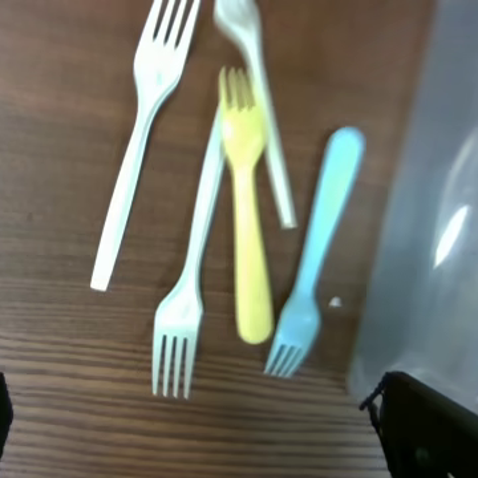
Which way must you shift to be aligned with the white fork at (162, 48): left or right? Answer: Left.
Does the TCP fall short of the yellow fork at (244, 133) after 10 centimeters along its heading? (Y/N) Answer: Y
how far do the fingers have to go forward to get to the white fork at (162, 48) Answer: 19.4 centimeters along the approach axis.
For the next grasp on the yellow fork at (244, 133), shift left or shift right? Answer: I'd say right.
